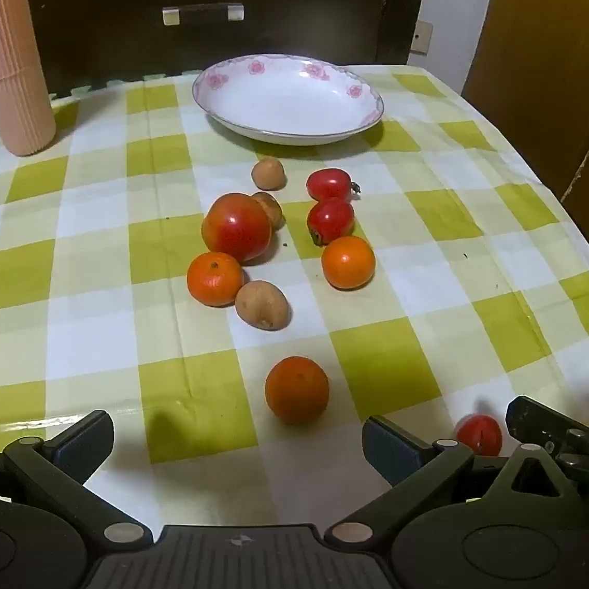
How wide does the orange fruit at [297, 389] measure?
Approximately 1.3 in.
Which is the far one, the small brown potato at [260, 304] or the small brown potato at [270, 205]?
The small brown potato at [270, 205].
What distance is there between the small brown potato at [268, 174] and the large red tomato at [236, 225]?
Approximately 3.1 in.
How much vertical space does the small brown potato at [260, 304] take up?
Approximately 0.9 in.
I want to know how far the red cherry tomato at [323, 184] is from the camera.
Approximately 10.5 in.
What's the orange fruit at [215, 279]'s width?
Approximately 1.3 in.
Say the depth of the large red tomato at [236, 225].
Approximately 8.7 in.
